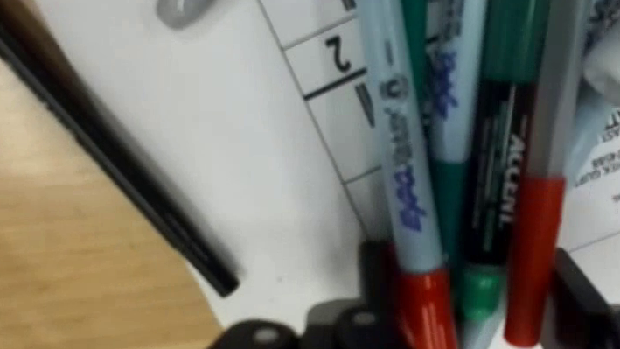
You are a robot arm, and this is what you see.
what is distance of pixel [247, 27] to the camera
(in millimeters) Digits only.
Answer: 150
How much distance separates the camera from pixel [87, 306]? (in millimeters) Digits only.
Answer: 171
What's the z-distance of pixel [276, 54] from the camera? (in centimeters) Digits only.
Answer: 15.2
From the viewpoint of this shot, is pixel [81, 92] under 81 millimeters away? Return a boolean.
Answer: False
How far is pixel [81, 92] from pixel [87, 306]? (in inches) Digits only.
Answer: 2.2
